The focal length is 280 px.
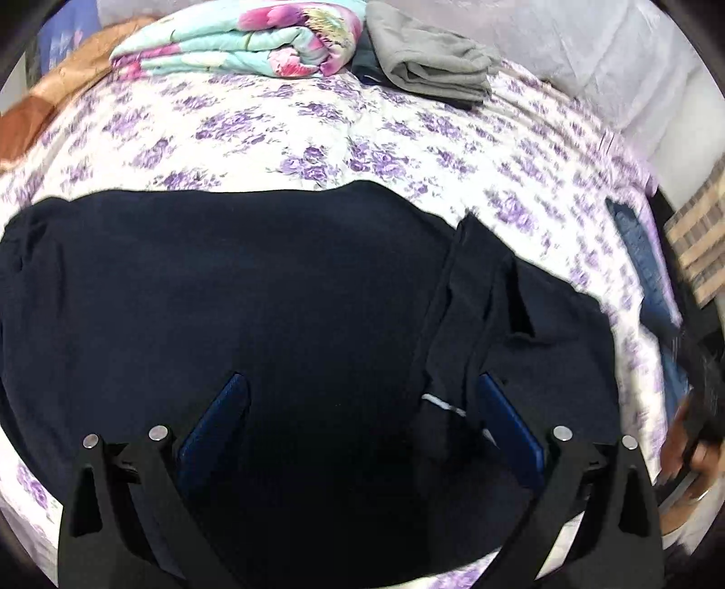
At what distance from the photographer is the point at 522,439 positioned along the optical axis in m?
0.066

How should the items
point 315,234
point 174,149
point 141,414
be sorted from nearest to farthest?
point 141,414, point 315,234, point 174,149

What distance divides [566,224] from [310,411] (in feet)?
1.280

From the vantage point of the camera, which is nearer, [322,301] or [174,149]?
[322,301]

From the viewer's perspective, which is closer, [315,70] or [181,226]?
[181,226]

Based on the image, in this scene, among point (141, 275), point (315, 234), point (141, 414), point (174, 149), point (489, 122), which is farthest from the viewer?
point (489, 122)

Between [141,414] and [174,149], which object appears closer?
[141,414]

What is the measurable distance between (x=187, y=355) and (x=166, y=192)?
0.108m

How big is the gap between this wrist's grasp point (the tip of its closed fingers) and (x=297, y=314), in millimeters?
41

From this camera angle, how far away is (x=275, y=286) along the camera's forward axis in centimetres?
13.5

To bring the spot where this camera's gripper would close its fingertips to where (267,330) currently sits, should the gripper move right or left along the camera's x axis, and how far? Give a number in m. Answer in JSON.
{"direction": "left", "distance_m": 0.043}

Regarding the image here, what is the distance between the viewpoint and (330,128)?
234 mm

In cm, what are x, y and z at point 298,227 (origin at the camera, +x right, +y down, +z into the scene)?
(-3.6, -4.1, 15.5)

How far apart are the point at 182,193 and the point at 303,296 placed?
10.6 cm

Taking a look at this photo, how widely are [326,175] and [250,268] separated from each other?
4.36 inches

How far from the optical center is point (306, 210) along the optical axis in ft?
0.516

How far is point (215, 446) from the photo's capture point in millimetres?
74

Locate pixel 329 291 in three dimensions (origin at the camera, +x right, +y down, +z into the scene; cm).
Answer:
(-1.6, -0.4, 14.3)

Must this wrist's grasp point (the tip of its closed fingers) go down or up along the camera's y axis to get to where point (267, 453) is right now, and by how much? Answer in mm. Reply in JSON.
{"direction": "down", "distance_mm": 30}

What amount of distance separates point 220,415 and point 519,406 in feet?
0.334

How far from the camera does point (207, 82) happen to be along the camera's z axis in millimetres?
250

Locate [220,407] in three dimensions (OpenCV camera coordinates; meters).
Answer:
(-0.048, 0.038, 0.082)

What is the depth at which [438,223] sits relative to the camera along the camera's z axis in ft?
0.625

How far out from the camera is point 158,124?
19.7 cm

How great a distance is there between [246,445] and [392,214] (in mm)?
156

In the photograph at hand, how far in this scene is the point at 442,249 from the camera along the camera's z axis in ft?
0.589

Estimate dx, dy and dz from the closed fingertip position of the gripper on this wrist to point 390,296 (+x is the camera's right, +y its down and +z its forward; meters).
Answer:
(0.016, -0.036, 0.021)
